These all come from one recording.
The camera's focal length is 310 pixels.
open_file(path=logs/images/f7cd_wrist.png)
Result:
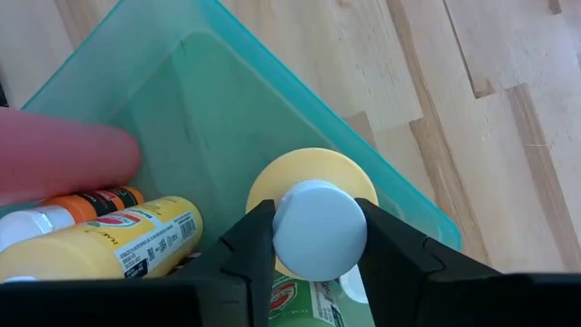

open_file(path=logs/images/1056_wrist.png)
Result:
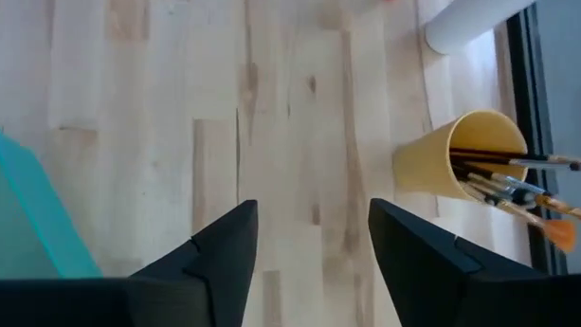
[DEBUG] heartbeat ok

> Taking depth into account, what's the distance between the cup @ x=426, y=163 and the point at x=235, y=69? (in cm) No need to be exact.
About 21 centimetres
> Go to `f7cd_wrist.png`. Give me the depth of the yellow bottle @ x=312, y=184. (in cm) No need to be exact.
About 9 centimetres
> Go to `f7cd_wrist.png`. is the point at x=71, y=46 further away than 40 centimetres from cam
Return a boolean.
False
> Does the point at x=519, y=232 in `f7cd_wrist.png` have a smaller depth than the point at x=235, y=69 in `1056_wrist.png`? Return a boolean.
True
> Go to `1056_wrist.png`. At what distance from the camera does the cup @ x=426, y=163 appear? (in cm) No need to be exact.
About 28 centimetres
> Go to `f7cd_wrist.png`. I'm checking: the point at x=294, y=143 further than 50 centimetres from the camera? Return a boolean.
False
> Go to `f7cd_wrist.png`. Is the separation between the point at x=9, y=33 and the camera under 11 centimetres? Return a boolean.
False
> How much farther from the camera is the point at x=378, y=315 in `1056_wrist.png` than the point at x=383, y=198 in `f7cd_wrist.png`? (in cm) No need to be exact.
8 centimetres
